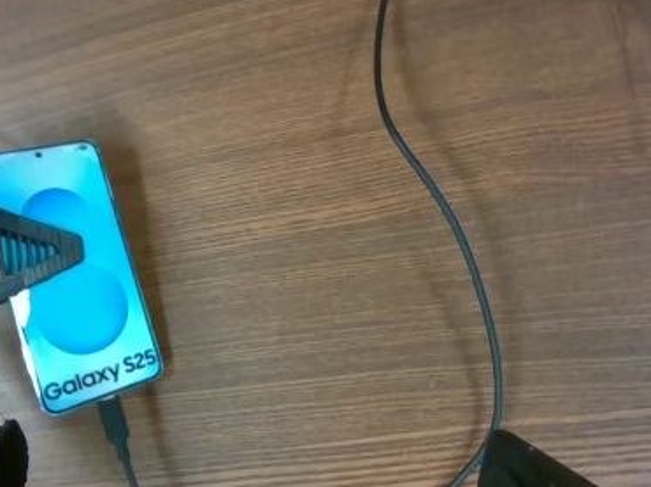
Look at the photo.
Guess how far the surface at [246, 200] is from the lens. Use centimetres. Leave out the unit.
33.7
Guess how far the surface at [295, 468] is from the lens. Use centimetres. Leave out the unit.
31.3
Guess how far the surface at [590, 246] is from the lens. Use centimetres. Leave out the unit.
31.6
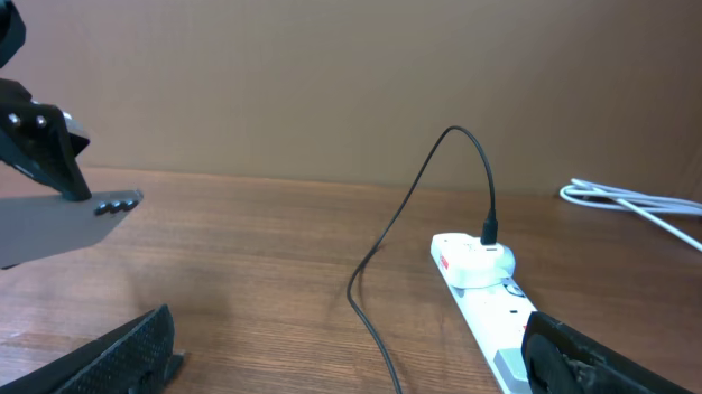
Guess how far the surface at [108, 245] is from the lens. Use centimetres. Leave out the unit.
44.3
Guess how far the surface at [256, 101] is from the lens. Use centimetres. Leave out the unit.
59.7
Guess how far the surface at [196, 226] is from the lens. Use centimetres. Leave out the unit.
49.2
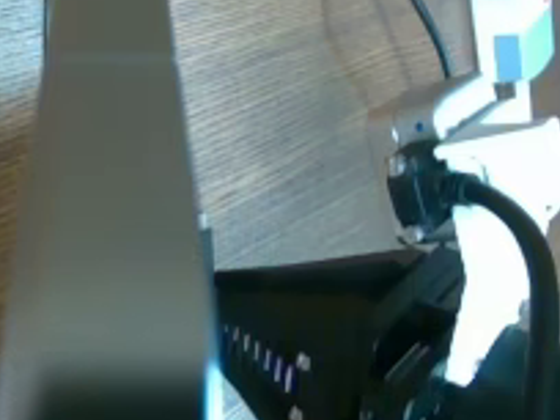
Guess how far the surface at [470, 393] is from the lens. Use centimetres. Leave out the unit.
27.1
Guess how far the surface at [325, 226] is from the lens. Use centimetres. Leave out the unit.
41.1
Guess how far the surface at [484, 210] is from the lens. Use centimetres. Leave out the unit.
25.2
